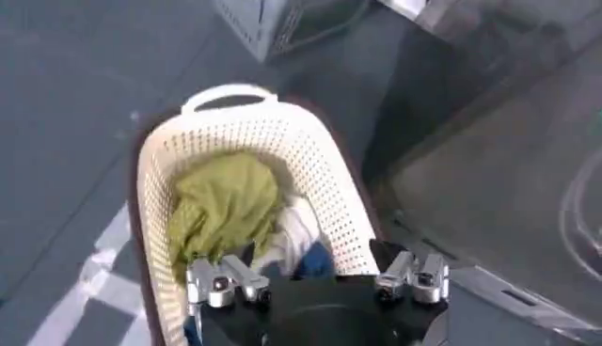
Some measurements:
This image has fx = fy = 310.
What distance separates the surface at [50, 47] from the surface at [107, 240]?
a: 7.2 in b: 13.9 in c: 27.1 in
b
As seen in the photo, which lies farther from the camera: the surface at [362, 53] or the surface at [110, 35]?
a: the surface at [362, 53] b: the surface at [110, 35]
a
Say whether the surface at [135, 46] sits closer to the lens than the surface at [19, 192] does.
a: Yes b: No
b
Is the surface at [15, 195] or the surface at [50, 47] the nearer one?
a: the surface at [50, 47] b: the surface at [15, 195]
b
